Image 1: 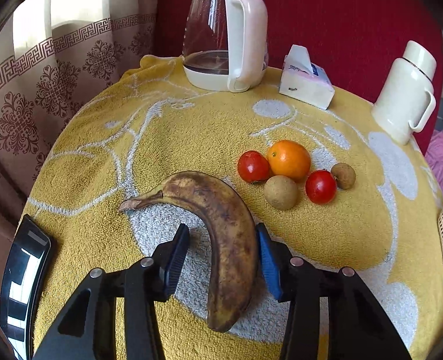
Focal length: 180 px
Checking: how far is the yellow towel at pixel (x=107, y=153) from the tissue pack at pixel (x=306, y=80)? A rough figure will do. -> About 298mm
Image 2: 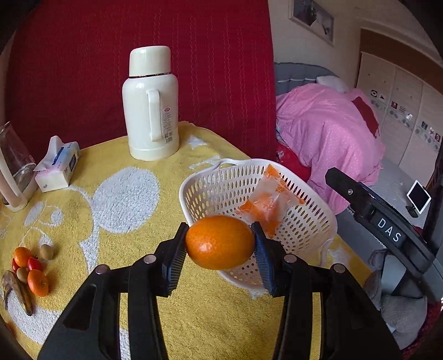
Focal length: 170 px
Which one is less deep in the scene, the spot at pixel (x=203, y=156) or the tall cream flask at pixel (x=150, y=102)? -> The tall cream flask at pixel (x=150, y=102)
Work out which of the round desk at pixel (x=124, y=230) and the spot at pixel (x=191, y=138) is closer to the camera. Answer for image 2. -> The round desk at pixel (x=124, y=230)
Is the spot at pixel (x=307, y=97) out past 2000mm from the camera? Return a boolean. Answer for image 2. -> False
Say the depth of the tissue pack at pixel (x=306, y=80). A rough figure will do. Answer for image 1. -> About 230mm
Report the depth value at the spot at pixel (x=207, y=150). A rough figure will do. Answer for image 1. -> About 170mm
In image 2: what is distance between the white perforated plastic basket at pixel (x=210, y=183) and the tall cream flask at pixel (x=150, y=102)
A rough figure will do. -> About 172mm
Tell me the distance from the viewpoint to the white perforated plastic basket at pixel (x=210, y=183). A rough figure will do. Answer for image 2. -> About 228mm
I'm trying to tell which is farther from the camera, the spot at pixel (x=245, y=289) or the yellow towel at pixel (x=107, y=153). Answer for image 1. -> The yellow towel at pixel (x=107, y=153)
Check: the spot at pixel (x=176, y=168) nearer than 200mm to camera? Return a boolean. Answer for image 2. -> False
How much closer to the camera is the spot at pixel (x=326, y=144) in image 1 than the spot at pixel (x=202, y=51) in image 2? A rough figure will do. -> 532mm
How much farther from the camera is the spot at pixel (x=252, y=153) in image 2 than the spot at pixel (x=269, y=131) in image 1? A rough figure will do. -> 921mm
